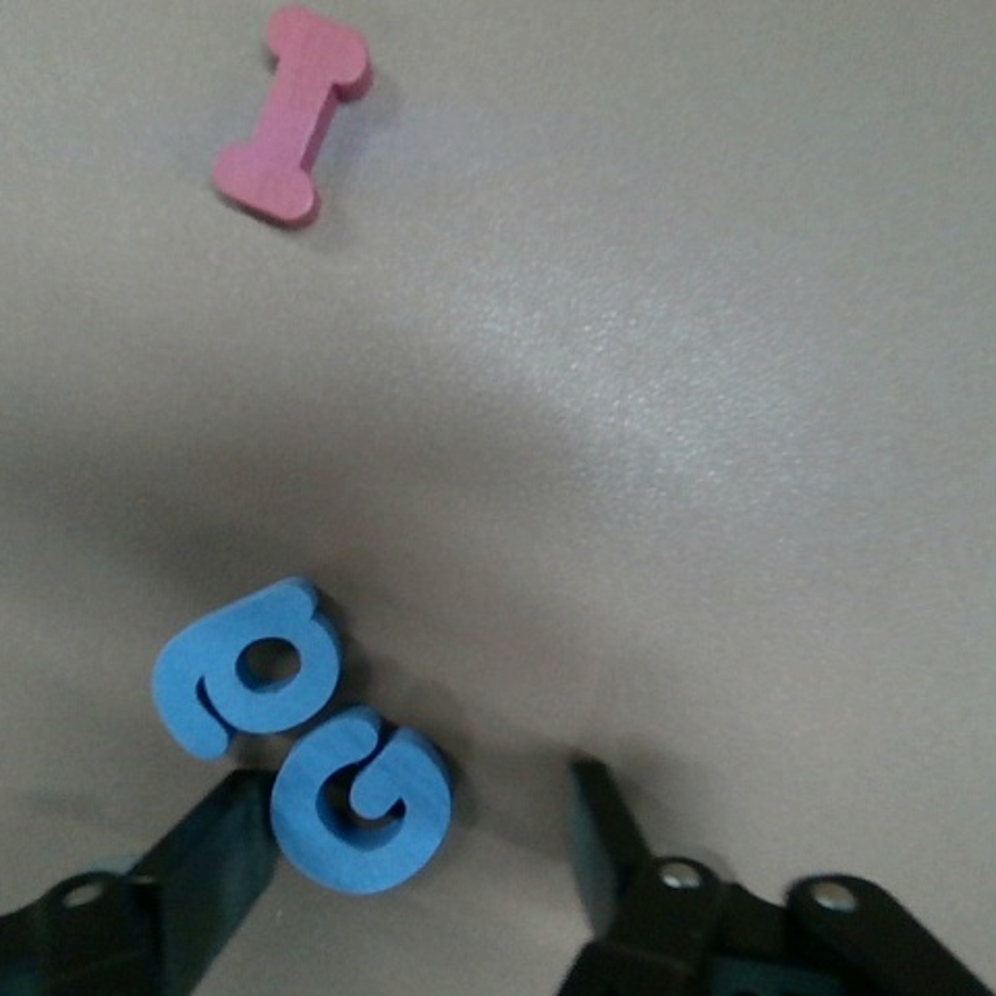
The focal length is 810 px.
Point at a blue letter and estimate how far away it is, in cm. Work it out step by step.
Location: (349, 860)
Opposite edges: (283, 763), (439, 845)
Size in pixels = √((439 - 283)² + (845 - 763)²) = 176 px
True size ≈ 3.1 cm
Distance from the camera = focal length × true size / size in pixels = 810 × 3.1 / 176 = 14.3 cm
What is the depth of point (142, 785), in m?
0.147
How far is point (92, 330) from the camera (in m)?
0.138
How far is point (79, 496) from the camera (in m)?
0.141
